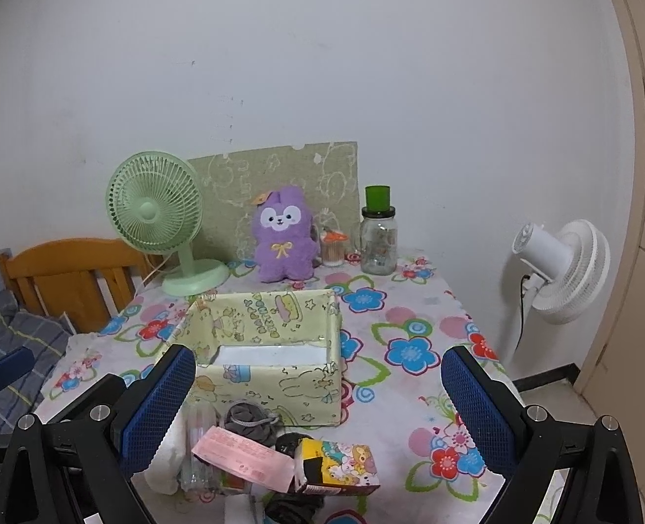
camera range to point column 279, row 504 = 18.6 cm
nearer item, point column 203, row 454 vs point column 389, row 354 = point column 203, row 454
point column 121, row 241 distance to camera = 73.3 cm
depth of point column 248, row 397 = 28.4 cm
